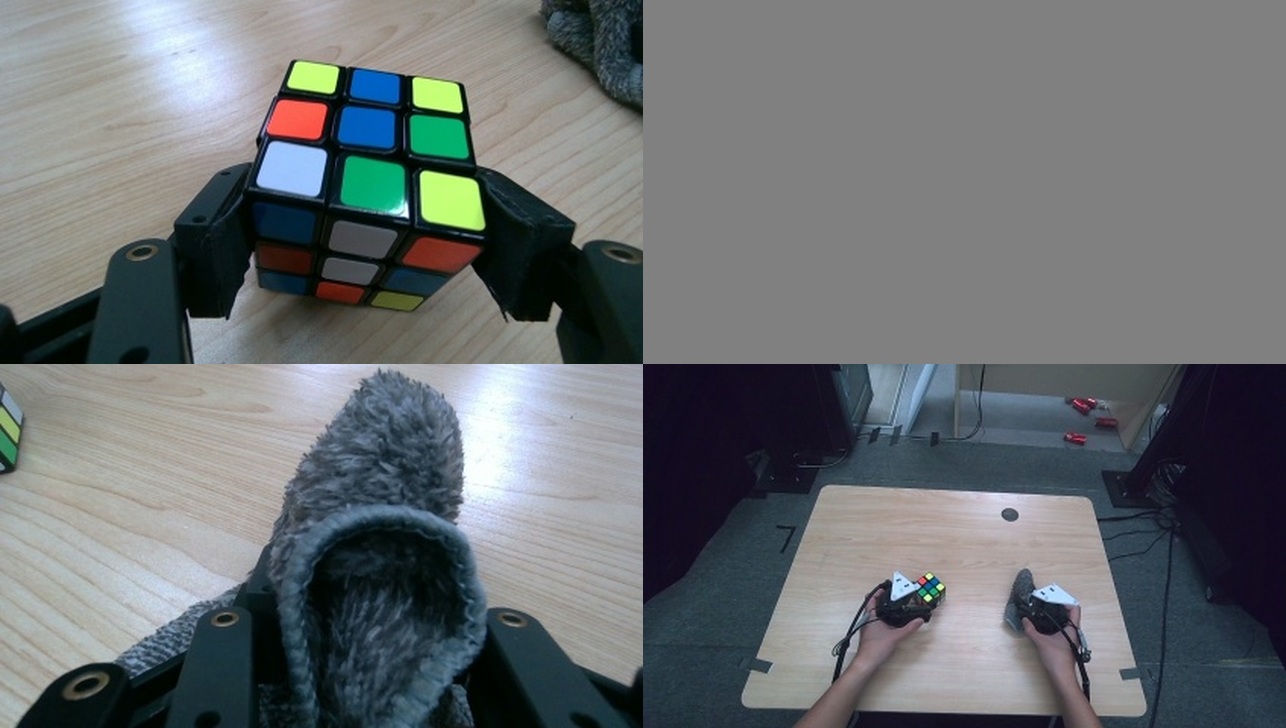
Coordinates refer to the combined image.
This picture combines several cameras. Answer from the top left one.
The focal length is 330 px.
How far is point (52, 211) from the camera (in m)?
0.13
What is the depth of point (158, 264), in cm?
6.3
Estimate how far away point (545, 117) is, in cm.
17.8
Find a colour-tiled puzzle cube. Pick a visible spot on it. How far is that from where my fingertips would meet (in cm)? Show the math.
Where the fingertips would meet: pixel (350, 200), depth ≈ 11.2 cm
Colour-tiled puzzle cube: pixel (367, 185), depth ≈ 7.4 cm
Forward = object depth - fingertip depth = 7.4 - 11.2 = -3.8 cm
Right of the fingertips ≈ 0.0 cm
Down from the fingertips ≈ -0.6 cm
Straight-line distance = sqrt(forward^2 + right^2 + down^2) = sqrt((-3.8)^2 + 0.0^2 + (-0.6)^2) = 3.8 cm
